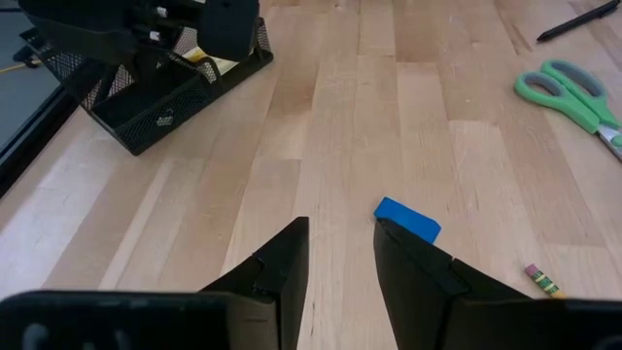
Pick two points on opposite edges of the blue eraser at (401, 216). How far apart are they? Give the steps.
Actual size ≈ 5.0 cm
Opposite edges: (378, 205), (437, 234)
Apparent size = sqrt((437 - 378)^2 + (234 - 205)^2) = 66 px
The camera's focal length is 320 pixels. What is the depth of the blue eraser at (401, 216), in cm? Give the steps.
Depth = focal length * actual size / apparent size = 320 * 5.0 / 66 = 24.2 cm
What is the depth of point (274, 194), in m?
0.279
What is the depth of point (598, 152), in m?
0.277
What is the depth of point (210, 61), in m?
0.339
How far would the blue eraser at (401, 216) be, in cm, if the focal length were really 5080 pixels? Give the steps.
Depth = focal length * actual size / apparent size = 5080 * 5.0 / 66 = 384.8 cm
